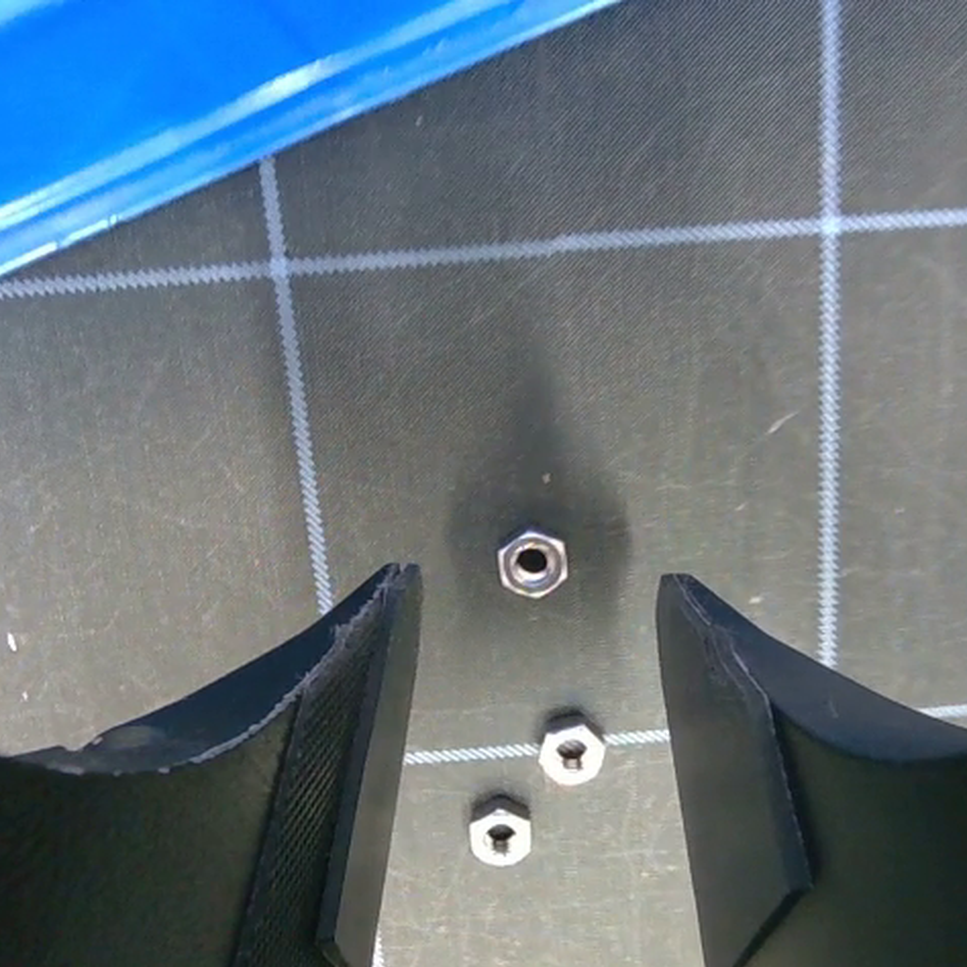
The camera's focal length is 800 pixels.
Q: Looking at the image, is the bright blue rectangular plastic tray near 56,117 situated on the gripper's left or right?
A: left
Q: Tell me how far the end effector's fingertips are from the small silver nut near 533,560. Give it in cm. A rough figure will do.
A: roughly 2 centimetres
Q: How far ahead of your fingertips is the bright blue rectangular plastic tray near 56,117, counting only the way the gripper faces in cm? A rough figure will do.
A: roughly 6 centimetres
